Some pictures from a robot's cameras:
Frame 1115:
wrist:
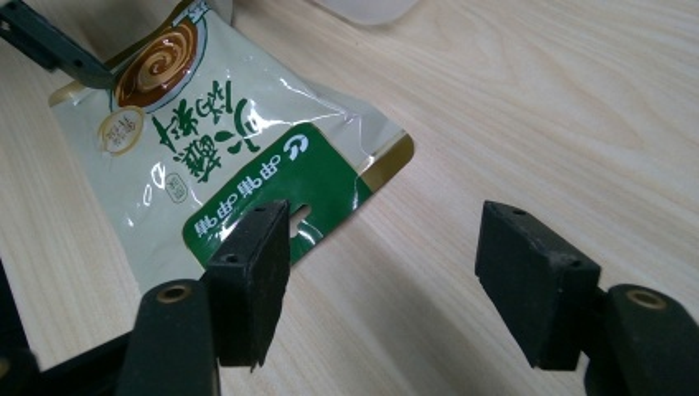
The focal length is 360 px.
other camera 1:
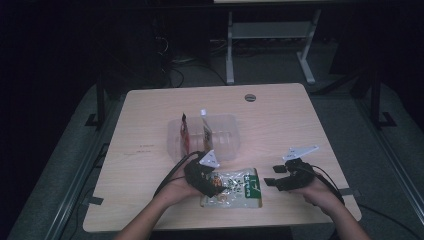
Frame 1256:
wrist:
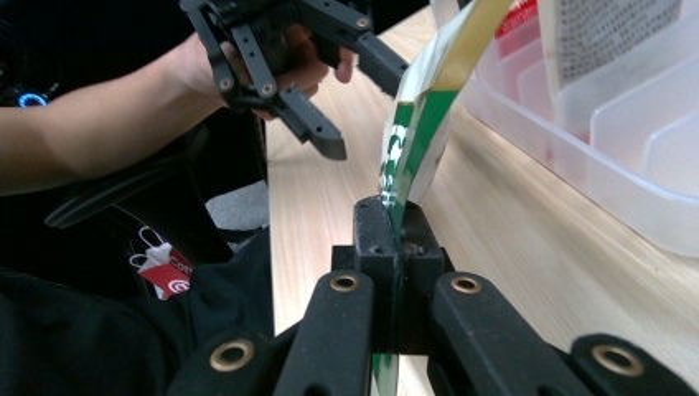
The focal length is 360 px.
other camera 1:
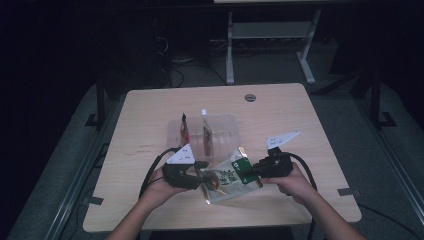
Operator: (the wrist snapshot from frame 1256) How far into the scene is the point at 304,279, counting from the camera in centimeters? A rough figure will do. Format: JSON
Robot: {"answer_cm": 26}
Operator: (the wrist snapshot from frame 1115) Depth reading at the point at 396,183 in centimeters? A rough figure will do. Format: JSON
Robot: {"answer_cm": 15}
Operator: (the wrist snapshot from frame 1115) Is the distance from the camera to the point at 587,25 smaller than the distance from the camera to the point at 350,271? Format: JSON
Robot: {"answer": false}
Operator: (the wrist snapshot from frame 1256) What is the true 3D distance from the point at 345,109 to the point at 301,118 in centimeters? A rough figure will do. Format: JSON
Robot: {"answer_cm": 24}
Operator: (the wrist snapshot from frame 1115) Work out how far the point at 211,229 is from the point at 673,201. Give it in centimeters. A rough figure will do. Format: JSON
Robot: {"answer_cm": 18}
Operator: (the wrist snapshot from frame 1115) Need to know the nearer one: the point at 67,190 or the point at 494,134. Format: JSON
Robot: {"answer": "point at 494,134"}
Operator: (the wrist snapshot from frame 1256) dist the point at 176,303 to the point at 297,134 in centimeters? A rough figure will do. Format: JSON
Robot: {"answer_cm": 28}
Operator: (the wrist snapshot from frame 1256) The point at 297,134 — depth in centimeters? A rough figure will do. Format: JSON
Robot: {"answer_cm": 18}
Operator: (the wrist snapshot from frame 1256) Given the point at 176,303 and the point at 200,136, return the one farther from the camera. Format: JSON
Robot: {"answer": "point at 200,136"}
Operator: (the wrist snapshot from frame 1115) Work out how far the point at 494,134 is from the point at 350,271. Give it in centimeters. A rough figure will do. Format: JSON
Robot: {"answer_cm": 9}
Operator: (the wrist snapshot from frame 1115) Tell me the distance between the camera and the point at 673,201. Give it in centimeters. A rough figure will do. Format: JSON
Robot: {"answer_cm": 13}
